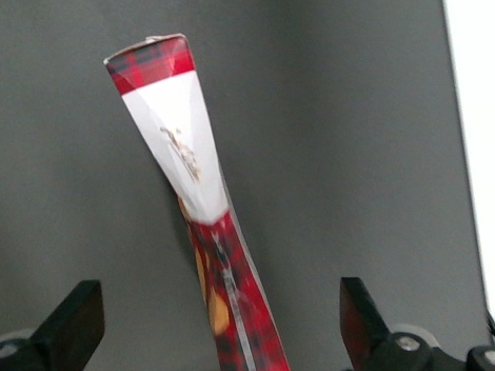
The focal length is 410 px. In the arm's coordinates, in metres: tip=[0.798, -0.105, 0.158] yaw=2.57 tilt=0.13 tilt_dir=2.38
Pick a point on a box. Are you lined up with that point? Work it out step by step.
Box: at (198, 210)
Where the gripper would land: (212, 235)
Gap right in the picture ~ -0.006 m
Gap up in the picture ~ 0.014 m
Picture right, in the arm's axes = (cos(yaw), sin(yaw)) = (cos(2.57), sin(2.57)) = (-0.841, 0.541)
Picture up, in the arm's axes = (-sin(yaw), cos(yaw)) = (-0.541, -0.841)
Move = gap right * picture right + gap up * picture up = -0.006 * (-0.841, 0.541) + 0.014 * (-0.541, -0.841) = (-0.003, -0.015) m
New position = tip + move = (0.798, -0.105) + (-0.003, -0.015) = (0.795, -0.120) m
Distance to move = sqrt((-0.003)**2 + (-0.015)**2) = 0.015 m
Lined up (within 0.02 m)? 0.015 < 0.02, so yes
